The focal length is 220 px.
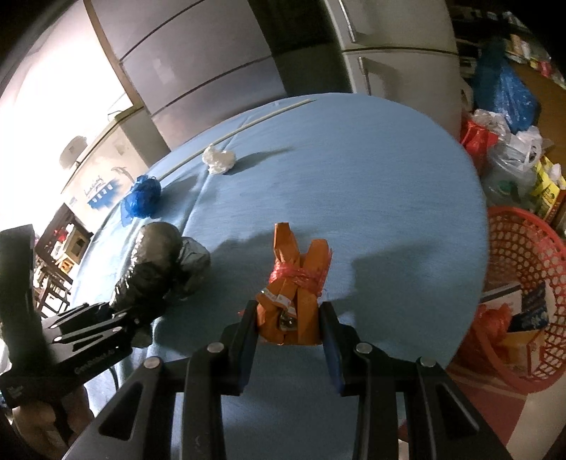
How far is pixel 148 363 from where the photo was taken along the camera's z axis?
2.41 inches

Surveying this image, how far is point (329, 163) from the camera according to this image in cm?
25.8

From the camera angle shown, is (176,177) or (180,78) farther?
(180,78)

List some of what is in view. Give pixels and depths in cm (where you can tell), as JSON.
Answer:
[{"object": "worktop", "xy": [353, 198], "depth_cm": 20.5}, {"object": "orange packet", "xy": [293, 301], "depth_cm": 11.2}, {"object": "red basket", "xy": [526, 283]}]

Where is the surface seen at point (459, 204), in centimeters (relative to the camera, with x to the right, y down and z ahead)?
(16.6, -4.3, 15.7)

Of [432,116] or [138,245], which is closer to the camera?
[138,245]

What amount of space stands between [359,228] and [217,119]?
0.801 m

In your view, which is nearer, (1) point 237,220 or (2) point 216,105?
(1) point 237,220

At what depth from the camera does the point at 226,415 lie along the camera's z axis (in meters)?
0.116

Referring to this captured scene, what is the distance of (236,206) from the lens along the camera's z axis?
0.859 feet

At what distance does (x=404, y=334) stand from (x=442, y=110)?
986 millimetres

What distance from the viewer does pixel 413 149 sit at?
22.7 cm

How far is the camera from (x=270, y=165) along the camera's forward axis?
0.996 ft

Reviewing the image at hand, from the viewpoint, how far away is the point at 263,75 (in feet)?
1.902

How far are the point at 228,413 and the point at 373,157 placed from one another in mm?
301

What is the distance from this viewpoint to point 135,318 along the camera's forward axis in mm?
135

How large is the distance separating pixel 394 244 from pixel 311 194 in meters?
0.107

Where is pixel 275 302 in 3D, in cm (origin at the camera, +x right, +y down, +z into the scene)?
(-0.5, 2.7, 10.6)
